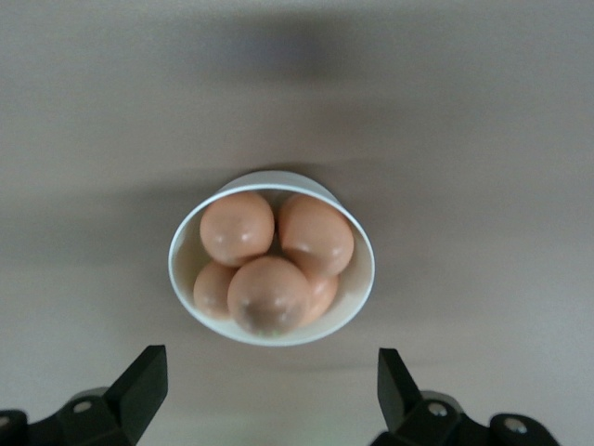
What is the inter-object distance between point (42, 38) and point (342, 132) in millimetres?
169

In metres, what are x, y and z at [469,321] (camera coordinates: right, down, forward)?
(0.146, 0.084, 0.307)

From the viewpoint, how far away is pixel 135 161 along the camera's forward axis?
0.734ft

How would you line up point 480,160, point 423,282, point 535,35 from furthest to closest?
point 423,282 > point 480,160 > point 535,35

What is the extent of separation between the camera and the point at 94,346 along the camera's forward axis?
0.313 m

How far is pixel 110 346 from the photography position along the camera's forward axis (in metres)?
0.313

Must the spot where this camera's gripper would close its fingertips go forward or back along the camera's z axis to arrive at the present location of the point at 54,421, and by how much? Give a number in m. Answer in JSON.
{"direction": "back", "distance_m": 0.062}

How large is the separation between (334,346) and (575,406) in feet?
0.919

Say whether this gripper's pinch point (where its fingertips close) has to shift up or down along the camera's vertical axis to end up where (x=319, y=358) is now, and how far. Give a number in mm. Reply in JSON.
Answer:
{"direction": "down", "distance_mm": 63}

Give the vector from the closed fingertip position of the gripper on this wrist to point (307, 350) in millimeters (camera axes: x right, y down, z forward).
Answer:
(18, 54, 159)

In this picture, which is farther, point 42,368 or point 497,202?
point 42,368

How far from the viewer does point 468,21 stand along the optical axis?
0.187m

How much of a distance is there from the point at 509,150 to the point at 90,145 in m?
0.260

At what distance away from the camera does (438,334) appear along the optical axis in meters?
0.315

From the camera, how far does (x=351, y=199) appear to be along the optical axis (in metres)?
0.241

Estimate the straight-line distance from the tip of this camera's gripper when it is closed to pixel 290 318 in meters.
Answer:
0.032

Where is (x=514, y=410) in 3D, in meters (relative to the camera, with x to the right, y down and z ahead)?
(0.231, 0.199, 0.381)

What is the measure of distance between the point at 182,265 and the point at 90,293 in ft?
0.380

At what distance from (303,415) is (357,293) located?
0.731 ft

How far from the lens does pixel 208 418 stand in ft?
1.234

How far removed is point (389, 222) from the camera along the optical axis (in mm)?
252

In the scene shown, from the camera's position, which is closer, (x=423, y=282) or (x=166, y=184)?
(x=166, y=184)

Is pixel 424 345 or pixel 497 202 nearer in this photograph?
pixel 497 202

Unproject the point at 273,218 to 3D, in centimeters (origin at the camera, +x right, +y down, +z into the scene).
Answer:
(-1.5, -0.3, 20.9)

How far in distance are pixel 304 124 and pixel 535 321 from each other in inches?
10.46

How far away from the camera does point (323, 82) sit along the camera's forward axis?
0.201 meters

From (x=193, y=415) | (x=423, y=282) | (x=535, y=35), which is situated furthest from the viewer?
(x=193, y=415)
